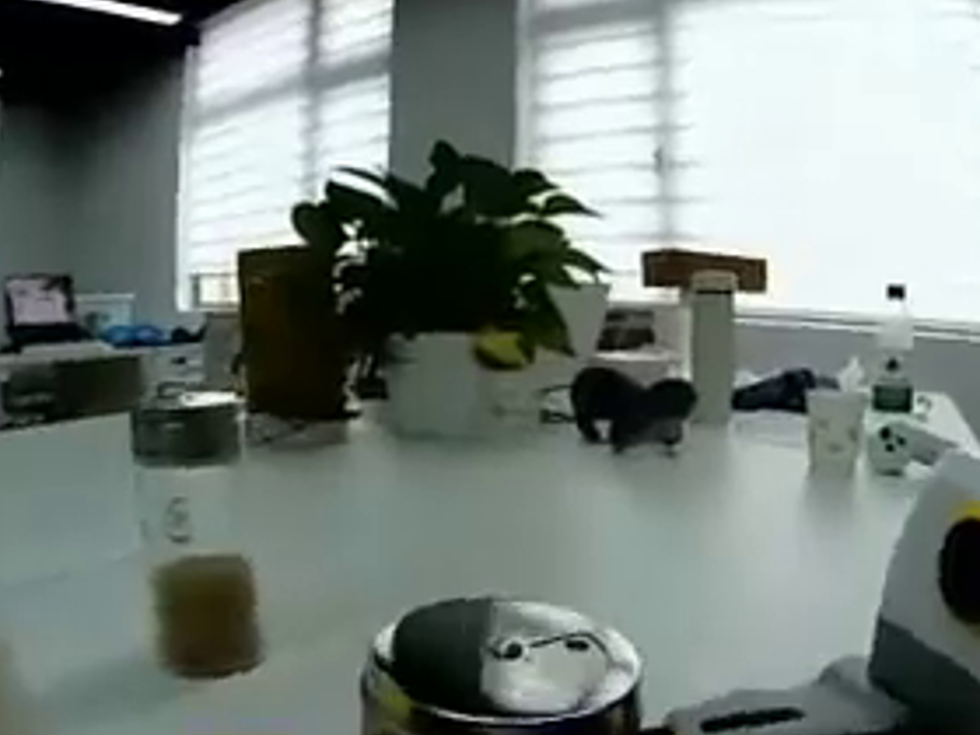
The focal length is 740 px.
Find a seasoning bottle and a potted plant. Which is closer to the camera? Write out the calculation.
Seasoning bottle: at (180, 428), depth: about 28.6 cm
Potted plant: at (453, 260), depth: about 85.5 cm
Comparison: 28.6 < 85.5
Closer to the camera: seasoning bottle
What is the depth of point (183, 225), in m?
3.92
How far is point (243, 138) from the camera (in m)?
3.55
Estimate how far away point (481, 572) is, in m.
0.45
